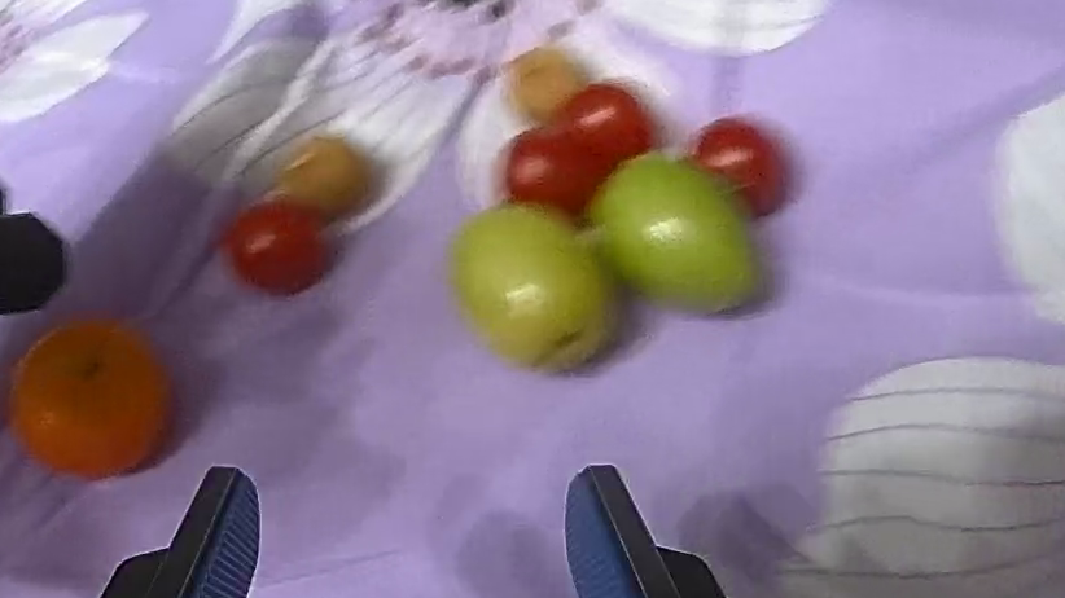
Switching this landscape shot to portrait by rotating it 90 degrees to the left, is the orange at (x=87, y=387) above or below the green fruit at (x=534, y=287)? Below
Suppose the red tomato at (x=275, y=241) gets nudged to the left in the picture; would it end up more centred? No
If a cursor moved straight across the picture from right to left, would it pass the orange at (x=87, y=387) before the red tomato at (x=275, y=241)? No
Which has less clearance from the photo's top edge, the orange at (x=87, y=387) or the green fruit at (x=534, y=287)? The green fruit
